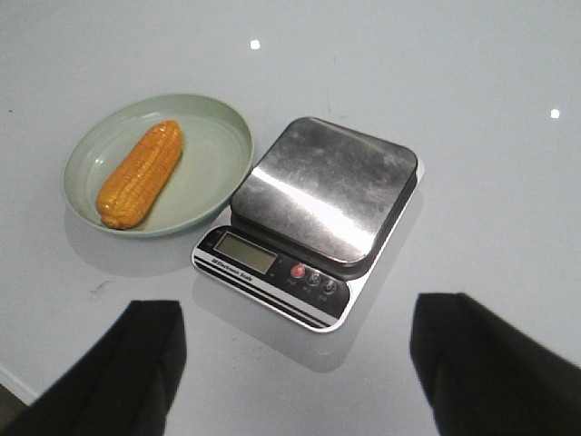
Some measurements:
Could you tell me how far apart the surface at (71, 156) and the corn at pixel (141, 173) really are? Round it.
0.10 m.

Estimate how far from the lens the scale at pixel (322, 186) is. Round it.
0.40 m.

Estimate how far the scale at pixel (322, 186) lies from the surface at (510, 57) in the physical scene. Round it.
0.34 m.

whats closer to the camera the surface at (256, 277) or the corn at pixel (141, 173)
The surface at (256, 277).

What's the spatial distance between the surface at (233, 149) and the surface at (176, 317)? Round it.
0.39 m.

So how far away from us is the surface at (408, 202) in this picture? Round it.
0.41 m.

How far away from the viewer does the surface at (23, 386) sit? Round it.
0.36 m.

